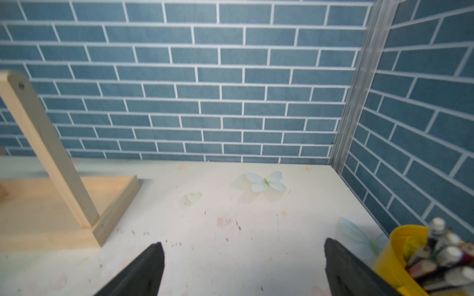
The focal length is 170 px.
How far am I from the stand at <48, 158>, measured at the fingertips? The gap is 28.6 centimetres.
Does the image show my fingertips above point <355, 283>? Yes.
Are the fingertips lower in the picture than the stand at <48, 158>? Yes.
